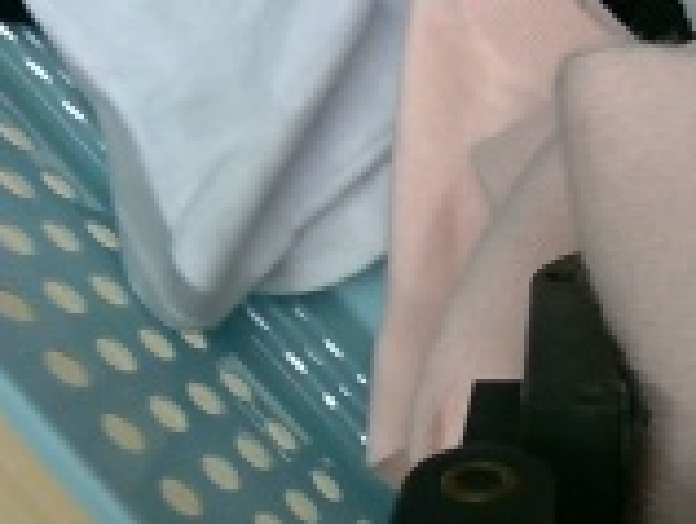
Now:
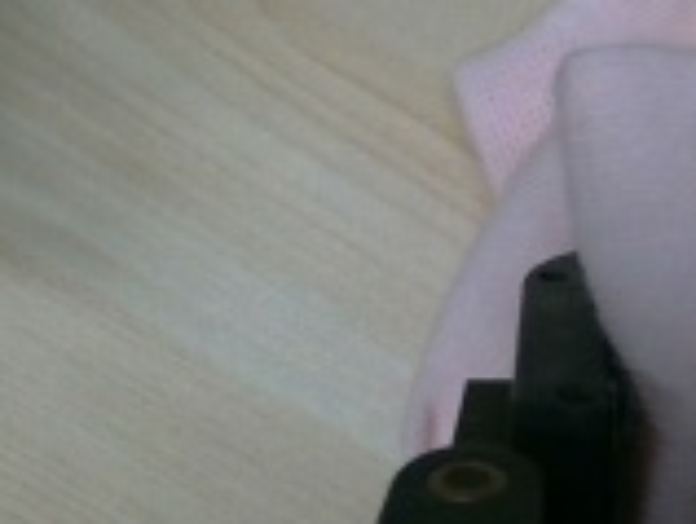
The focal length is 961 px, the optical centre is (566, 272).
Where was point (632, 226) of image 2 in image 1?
moved
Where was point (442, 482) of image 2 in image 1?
on the gripper
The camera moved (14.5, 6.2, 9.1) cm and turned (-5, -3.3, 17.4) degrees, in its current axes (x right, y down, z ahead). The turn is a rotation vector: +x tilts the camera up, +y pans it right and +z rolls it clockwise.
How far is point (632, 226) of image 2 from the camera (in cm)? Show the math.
Match in image 1: it moved, so can't triangulate
Depth by eye ~ 8.8 cm
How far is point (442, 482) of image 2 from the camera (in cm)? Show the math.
Match in image 1: it moves with the camera, so can't triangulate
Depth by eye ~ 7.2 cm
